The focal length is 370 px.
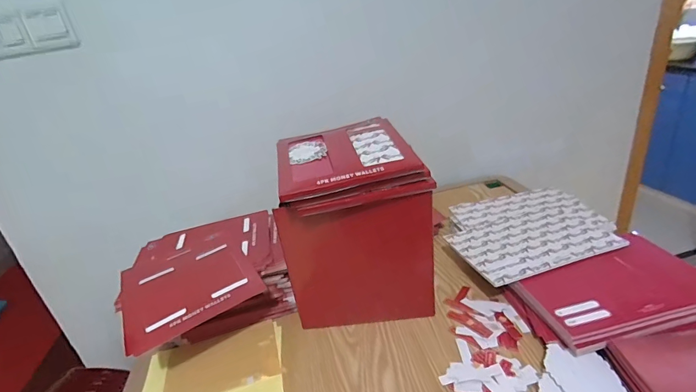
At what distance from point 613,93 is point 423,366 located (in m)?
1.04

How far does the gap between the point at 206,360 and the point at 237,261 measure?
0.16 m

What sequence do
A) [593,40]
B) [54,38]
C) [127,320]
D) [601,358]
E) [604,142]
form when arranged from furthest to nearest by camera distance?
[604,142], [593,40], [54,38], [127,320], [601,358]

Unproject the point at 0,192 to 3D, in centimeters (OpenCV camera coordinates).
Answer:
(-73.3, -0.6, 78.6)

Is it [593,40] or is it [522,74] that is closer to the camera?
[593,40]

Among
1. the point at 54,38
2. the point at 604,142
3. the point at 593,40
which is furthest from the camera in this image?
the point at 604,142

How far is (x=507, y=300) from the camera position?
617 mm

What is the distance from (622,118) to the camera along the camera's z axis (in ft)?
3.68

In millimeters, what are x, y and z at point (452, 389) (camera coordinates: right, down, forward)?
(138, 256, 494)

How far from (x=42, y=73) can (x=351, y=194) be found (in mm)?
668

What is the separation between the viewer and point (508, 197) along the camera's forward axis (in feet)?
2.65

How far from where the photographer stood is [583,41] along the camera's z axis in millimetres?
1091

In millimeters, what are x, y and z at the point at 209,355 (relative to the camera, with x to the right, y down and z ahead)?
(-221, 256, 596)

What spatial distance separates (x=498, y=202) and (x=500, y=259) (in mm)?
204

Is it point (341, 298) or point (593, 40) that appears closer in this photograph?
point (341, 298)

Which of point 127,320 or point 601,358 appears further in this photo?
point 127,320

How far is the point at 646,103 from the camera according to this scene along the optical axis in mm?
1090

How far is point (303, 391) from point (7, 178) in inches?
30.65

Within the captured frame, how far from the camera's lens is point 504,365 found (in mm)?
502

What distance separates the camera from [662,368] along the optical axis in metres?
0.43

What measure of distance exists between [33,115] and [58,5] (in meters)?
0.23

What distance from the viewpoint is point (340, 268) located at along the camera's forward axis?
602mm

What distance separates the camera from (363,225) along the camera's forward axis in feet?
1.83
